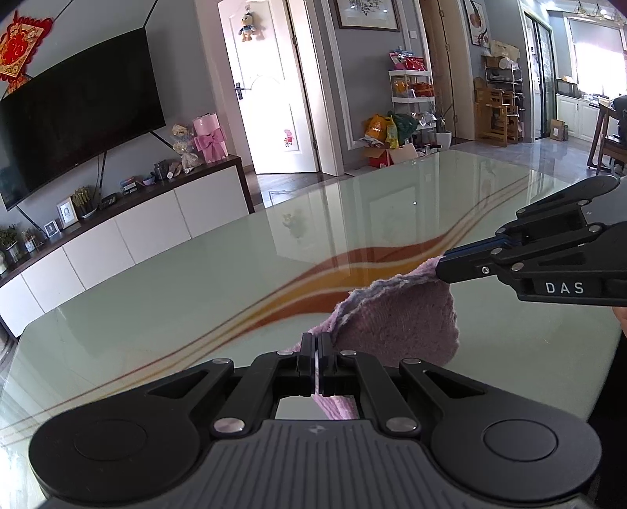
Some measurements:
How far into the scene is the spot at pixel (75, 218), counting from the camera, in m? The spot at pixel (75, 218) appears at a camera distance of 1.358 m.
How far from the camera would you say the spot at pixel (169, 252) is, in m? Seen from the camera, the spot at pixel (169, 252) lies at a depth of 0.564 m.
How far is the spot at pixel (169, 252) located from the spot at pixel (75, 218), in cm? Measured point to point, the spot at pixel (169, 252) and the spot at pixel (75, 218) are 144.9 cm apart.
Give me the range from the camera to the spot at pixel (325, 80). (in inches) Measured from the camera, the spot at pixel (325, 80) is 72.4 in away.
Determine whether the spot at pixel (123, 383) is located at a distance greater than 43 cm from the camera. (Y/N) N
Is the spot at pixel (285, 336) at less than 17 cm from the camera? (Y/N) N
